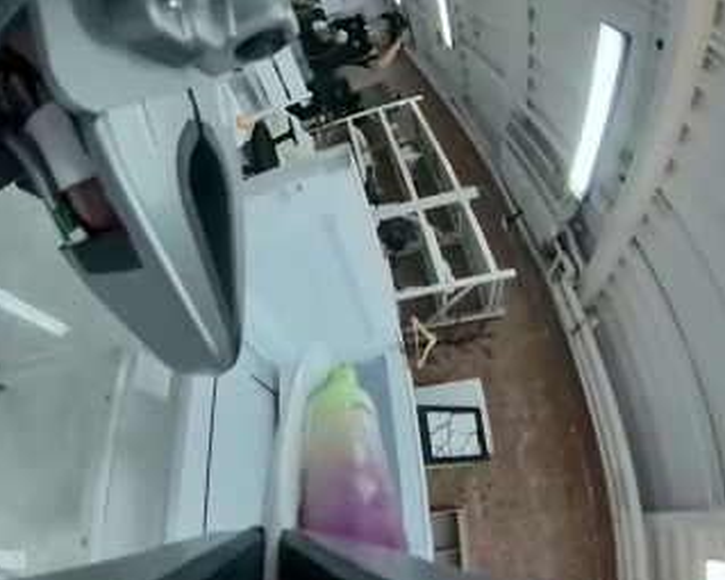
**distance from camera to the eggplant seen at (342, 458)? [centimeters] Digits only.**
12.4

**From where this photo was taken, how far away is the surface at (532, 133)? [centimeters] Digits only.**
339.0

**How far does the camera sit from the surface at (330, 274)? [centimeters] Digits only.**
44.7

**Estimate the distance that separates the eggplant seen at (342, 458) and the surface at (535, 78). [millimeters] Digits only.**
4036

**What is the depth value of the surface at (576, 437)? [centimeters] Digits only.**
271.6

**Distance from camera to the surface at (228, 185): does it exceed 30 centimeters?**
no

